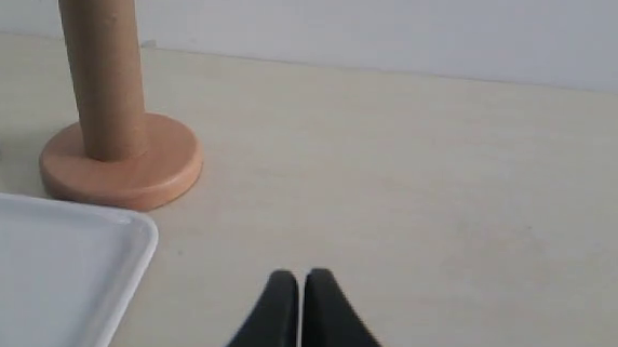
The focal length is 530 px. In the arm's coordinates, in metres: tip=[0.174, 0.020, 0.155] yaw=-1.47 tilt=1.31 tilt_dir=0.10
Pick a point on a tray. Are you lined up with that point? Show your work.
Tray: pixel (52, 268)
Spot straight below the gripper: below the picture
Offset right in the picture ≈ -0.159 m
Offset up in the picture ≈ 0.174 m
Picture right, in the arm's axes = (cos(yaw), sin(yaw)) = (cos(-1.47), sin(-1.47)) = (0.101, -0.995)
Picture up, in the arm's axes = (-sin(yaw), cos(yaw)) = (0.995, 0.101)
Move = offset right × picture right + offset up × picture up = -0.159 × (0.101, -0.995) + 0.174 × (0.995, 0.101) = (0.157, 0.176) m
Target = tip + move = (0.174, 0.020) + (0.157, 0.176) = (0.331, 0.196) m
Length of the move = √(0.157² + 0.176²) = 0.236 m
Lined up (within 0.02 m)? 0.236 ≥ 0.02, so no
